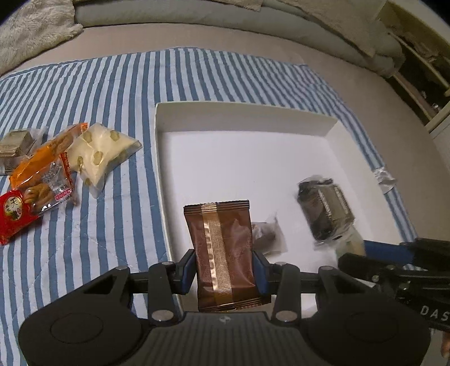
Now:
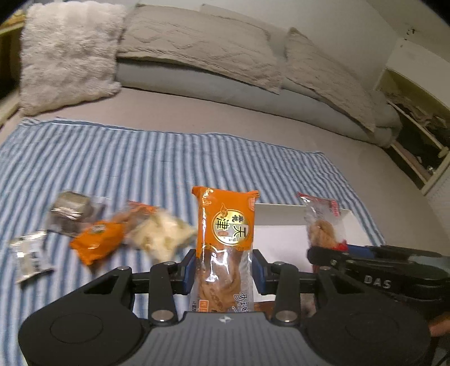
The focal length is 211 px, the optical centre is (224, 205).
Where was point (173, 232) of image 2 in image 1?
[105, 146]
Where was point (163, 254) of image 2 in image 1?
[93, 172]
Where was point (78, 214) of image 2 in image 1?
[15, 149]
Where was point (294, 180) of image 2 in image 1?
[270, 87]
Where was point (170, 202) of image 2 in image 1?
[112, 118]
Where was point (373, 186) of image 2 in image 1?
[371, 108]
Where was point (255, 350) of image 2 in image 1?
on the gripper
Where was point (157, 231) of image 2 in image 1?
[89, 148]
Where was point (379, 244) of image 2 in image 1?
[377, 165]
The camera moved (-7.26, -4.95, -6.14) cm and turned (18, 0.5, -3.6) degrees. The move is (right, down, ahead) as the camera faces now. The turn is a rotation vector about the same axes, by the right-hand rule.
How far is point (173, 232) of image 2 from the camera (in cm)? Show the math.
In image 1: (105, 146)
Lens distortion: too large to triangulate
Estimated depth ≈ 29.9 cm
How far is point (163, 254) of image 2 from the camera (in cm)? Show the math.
In image 1: (93, 172)
Lens distortion: too large to triangulate
Estimated depth ≈ 27.7 cm
